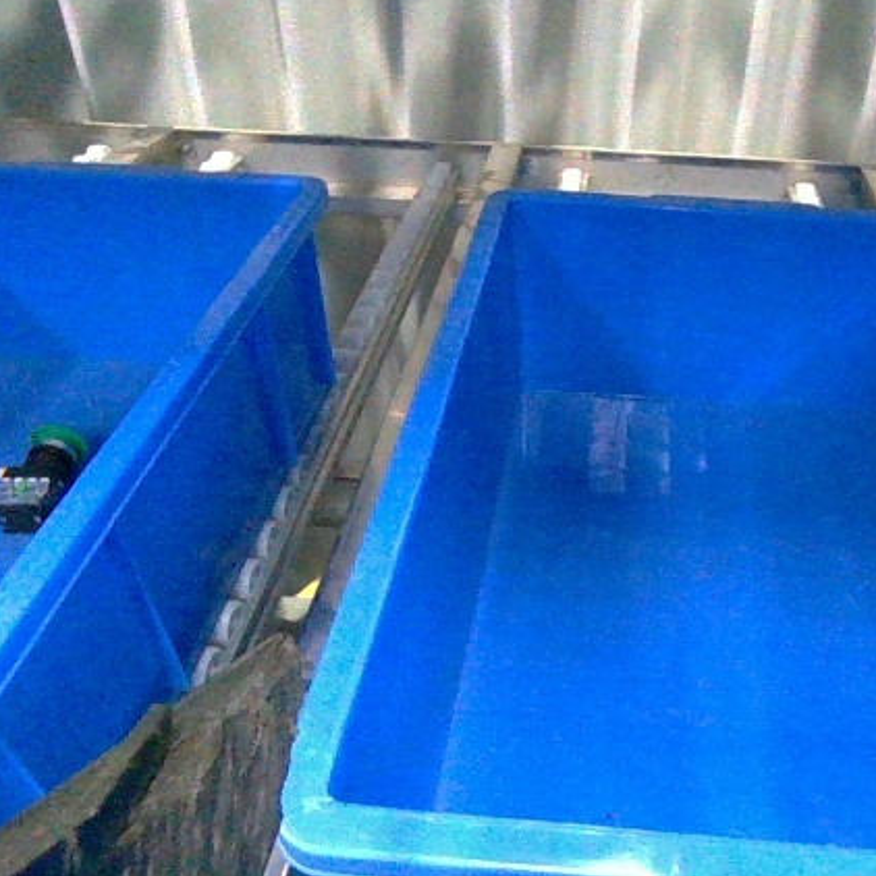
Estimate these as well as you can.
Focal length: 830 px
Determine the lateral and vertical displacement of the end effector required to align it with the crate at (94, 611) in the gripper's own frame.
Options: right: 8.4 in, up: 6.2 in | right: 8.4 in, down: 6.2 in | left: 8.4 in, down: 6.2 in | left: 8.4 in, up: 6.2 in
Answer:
left: 8.4 in, down: 6.2 in
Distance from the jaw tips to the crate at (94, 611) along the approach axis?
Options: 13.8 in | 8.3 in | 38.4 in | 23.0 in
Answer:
8.3 in
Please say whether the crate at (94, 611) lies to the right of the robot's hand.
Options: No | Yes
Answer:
No
